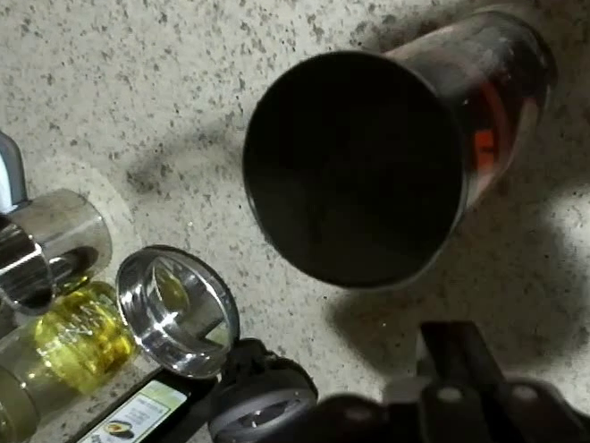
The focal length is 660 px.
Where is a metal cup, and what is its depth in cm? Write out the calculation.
Position in the image: (41, 244)
Opposite edges: (15, 209), (72, 289)
Size in pixels = √((72 − 15)² + (289 − 209)²) = 98 px
Actual size ≈ 8.8 cm
Depth = focal length × actual size / size in pixels = 660 × 8.8 / 98 = 59.3 cm
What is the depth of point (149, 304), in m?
0.62
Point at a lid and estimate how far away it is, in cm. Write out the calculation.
Position in the image: (176, 301)
Opposite edges: (116, 278), (235, 341)
Size in pixels = √((235 − 116)² + (341 − 278)²) = 135 px
Actual size ≈ 12.8 cm
Depth = focal length × actual size / size in pixels = 660 × 12.8 / 135 = 62.6 cm
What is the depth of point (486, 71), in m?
0.26
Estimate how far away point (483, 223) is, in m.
0.44
